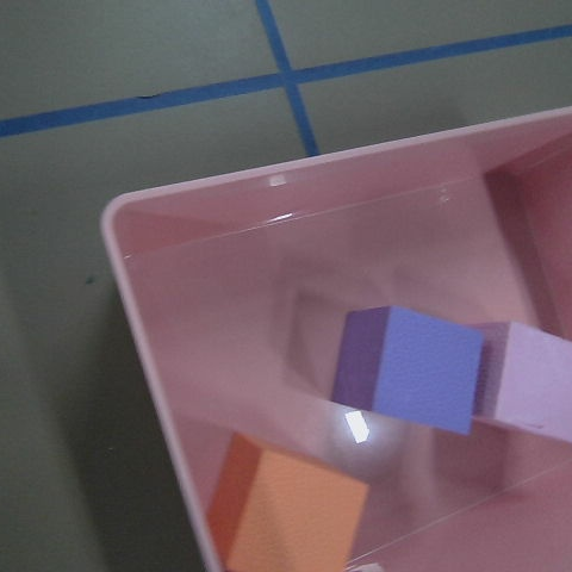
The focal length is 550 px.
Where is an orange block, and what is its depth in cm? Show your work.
Pixel: (285, 511)
Opposite edges: (215, 496), (352, 540)
Apparent size = √((352 − 215)² + (540 − 496)²) = 144 px
Real size ≈ 8.1 cm
Distance from the camera = focal length × real size / apparent size = 550 × 8.1 / 144 = 30.9 cm
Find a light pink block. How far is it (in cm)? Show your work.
Pixel: (534, 372)
Opposite edges: (521, 428), (536, 327)
Apparent size = √((536 − 521)² + (428 − 327)²) = 102 px
Real size ≈ 6.1 cm
Distance from the camera = focal length × real size / apparent size = 550 × 6.1 / 102 = 32.9 cm
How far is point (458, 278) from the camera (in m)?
0.399
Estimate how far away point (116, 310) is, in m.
0.331
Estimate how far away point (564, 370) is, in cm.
34.4
